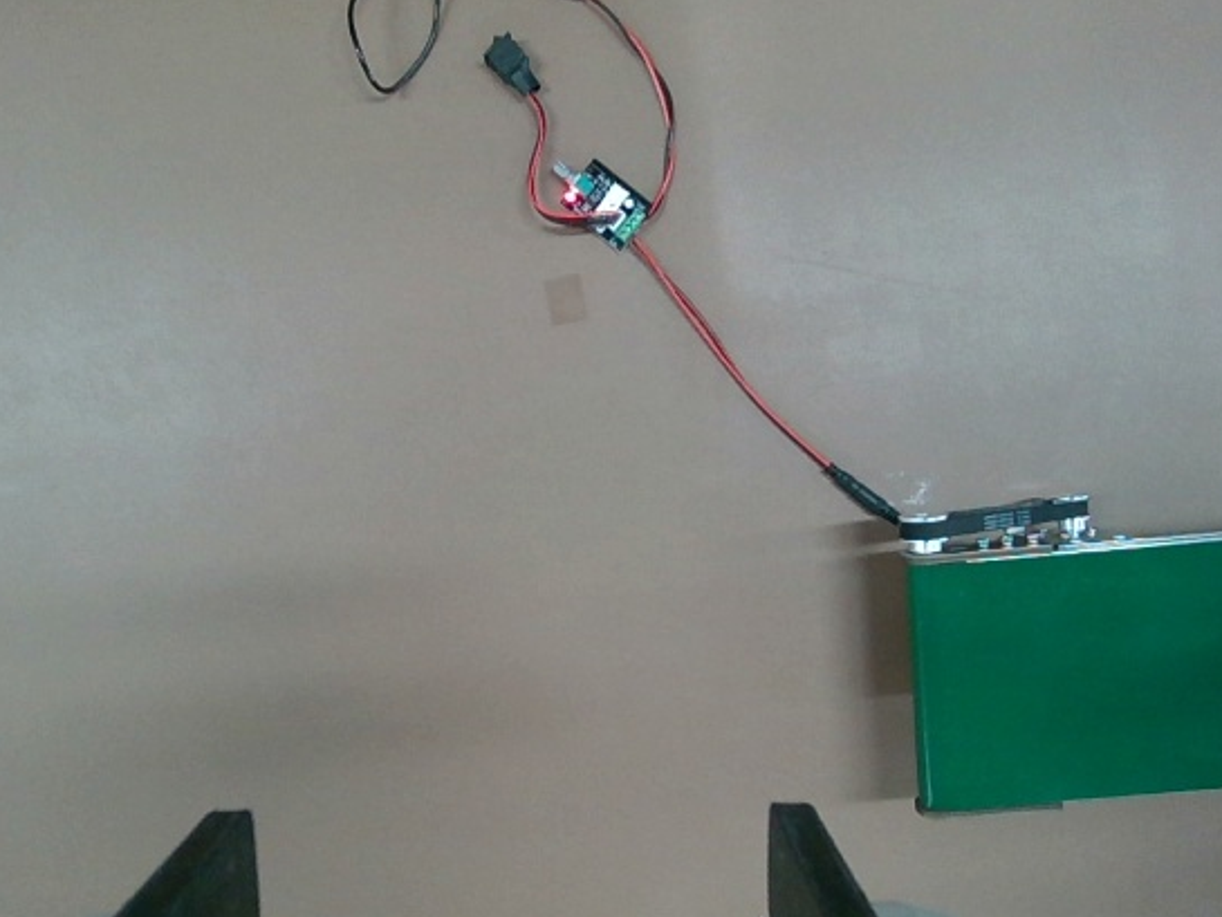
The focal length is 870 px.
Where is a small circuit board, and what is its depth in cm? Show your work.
Position in the image: (593, 191)
Edge pixels: (560, 164), (636, 229)
Size in the image = √((636 − 560)² + (229 − 164)²) = 100 px
True size ≈ 6.4 cm
Distance = focal length × true size / size in the image = 870 × 6.4 / 100 = 55.7 cm
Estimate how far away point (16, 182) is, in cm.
55.5
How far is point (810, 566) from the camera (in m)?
0.566
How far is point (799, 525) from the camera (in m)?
0.564
